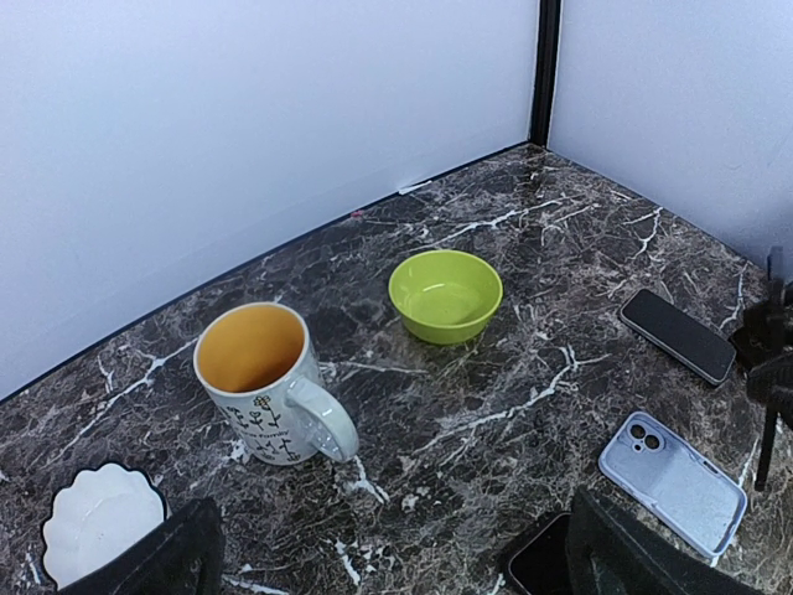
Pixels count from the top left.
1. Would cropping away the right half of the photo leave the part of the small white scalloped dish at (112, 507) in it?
yes
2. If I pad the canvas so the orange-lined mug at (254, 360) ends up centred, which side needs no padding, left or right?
right
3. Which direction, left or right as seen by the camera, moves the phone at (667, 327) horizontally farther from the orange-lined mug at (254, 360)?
right
